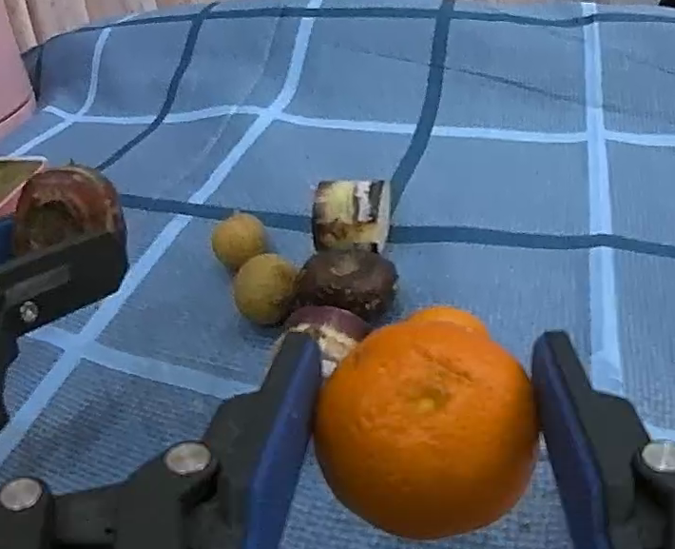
Of point (359, 28) and point (67, 457), nearest the camera position is point (67, 457).
Looking through the camera, point (528, 171) is about 0.292 m away.
Comparing how far point (271, 196) and point (108, 515) are from the camera, the nearer is point (108, 515).
The vector from point (108, 515) to point (359, 28) has a length of 0.385 m.
